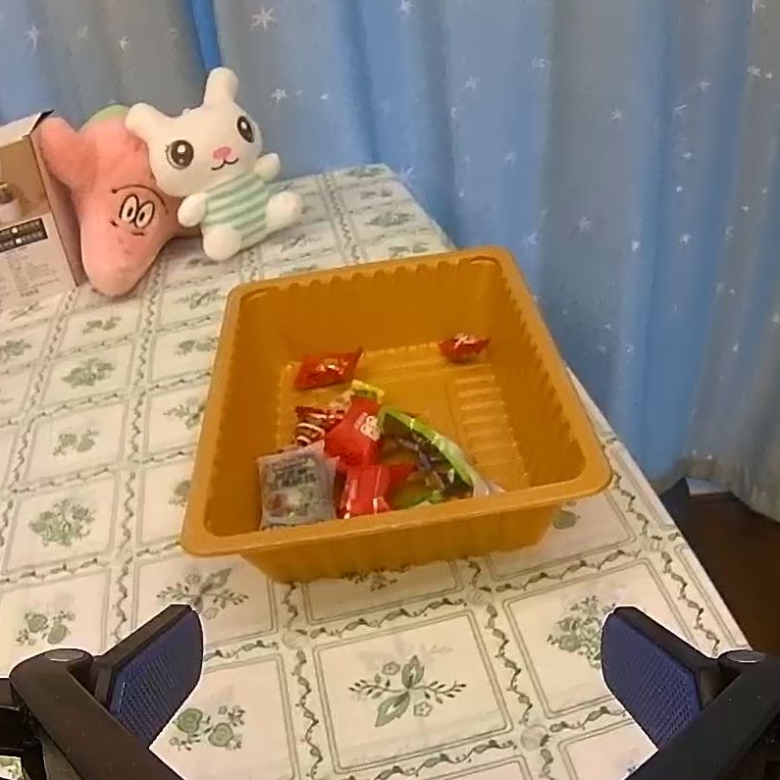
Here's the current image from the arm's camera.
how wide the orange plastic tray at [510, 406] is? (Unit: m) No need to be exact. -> The true width of the orange plastic tray at [510, 406] is 0.21 m.
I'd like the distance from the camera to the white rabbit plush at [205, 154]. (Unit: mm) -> Along the camera's viewing axis, the white rabbit plush at [205, 154] is 662 mm out.
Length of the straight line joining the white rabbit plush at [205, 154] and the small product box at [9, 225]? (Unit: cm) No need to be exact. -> The Euclidean distance from the white rabbit plush at [205, 154] to the small product box at [9, 225] measures 23 cm.
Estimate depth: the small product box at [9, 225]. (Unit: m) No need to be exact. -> From where the picture was taken, the small product box at [9, 225] is about 0.67 m away.
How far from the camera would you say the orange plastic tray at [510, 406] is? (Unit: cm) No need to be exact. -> The orange plastic tray at [510, 406] is at a depth of 49 cm.
